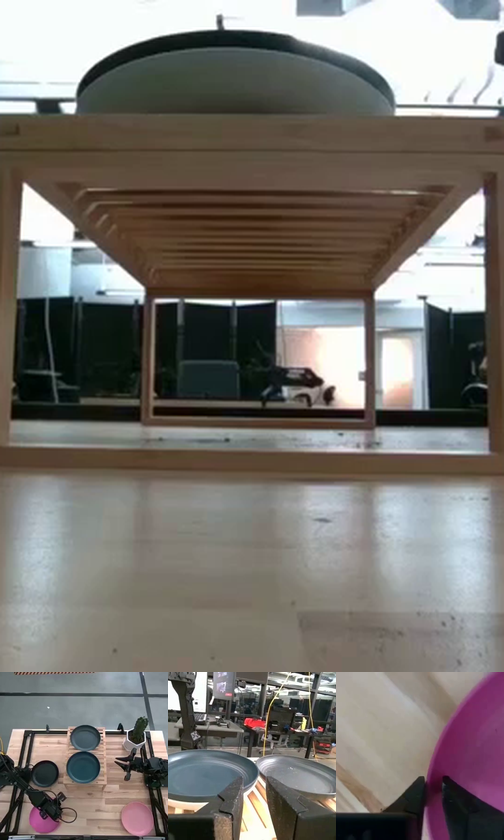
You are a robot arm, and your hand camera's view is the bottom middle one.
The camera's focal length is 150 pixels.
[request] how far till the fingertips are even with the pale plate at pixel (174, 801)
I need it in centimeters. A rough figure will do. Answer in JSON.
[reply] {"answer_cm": 6}
